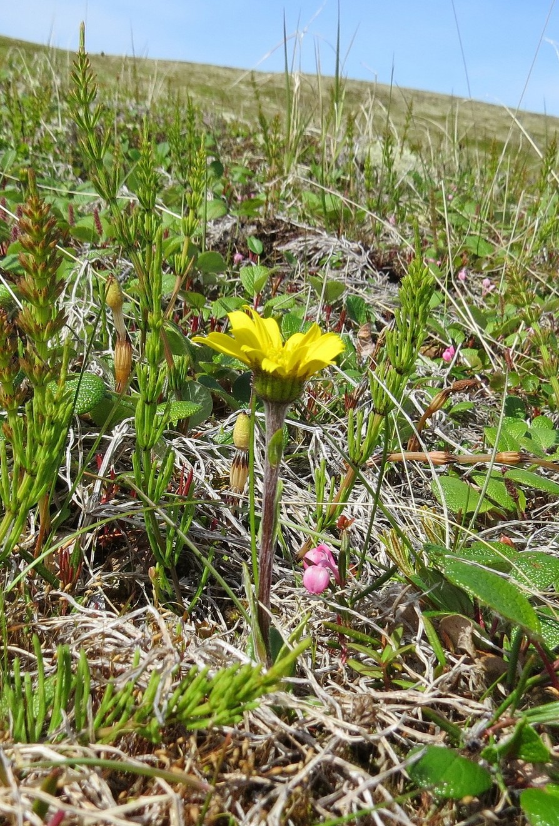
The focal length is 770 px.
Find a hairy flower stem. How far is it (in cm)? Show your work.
Position in the image: (270, 511)
Edges: (270, 661), (275, 401)
Size in the image = sqrt((275 - 270)^2 + (661 - 401)^2) = 260 px
Actual size ≈ 7.0 cm
Distance = focal length * actual size / size in the image = 770 * 7.0 / 260 = 20.7 cm
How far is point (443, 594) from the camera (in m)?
0.234
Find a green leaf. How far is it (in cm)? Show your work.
Position in the image: (492, 592)
Edges: (443, 559), (539, 625)
Size in the image = sqrt((539 - 443)^2 + (625 - 559)^2) = 116 px
Actual size ≈ 3.0 cm
Distance = focal length * actual size / size in the image = 770 * 3.0 / 116 = 19.9 cm
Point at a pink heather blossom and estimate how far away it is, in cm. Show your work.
Position in the image: (319, 569)
Edges: (316, 593), (322, 543)
Size in the image = sqrt((322 - 316)^2 + (593 - 543)^2) = 50 px
Actual size ≈ 1.5 cm
Distance = focal length * actual size / size in the image = 770 * 1.5 / 50 = 23.1 cm
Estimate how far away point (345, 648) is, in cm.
22.9
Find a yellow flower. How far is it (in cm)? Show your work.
Position in the image: (275, 354)
Edges: (194, 337), (331, 363)
Size in the image = sqrt((331 - 194)^2 + (363 - 337)^2) = 139 px
Actual size ≈ 3.6 cm
Distance = focal length * actual size / size in the image = 770 * 3.6 / 139 = 19.9 cm
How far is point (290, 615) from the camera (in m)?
0.245
